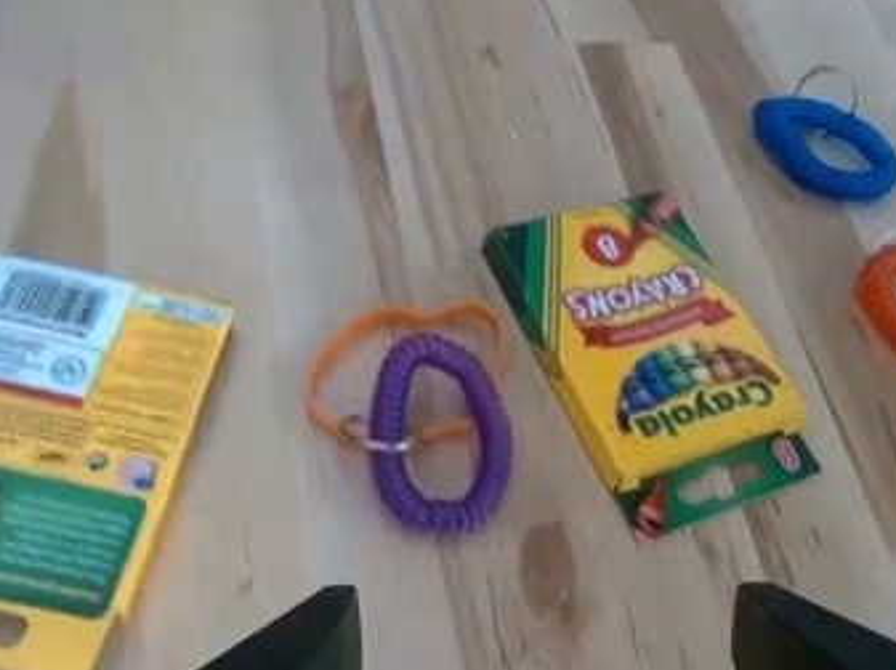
If the purple coil near column 432, row 517 and the blue coil near column 793, row 118 traded places, would the purple coil near column 432, row 517 end up to the right or left of the blue coil near column 793, row 118? Right.
Seen from the camera, does reaching the purple coil near column 432, row 517 from its right put the hand between the blue coil near column 793, row 118 and the purple coil near column 432, row 517? Yes.
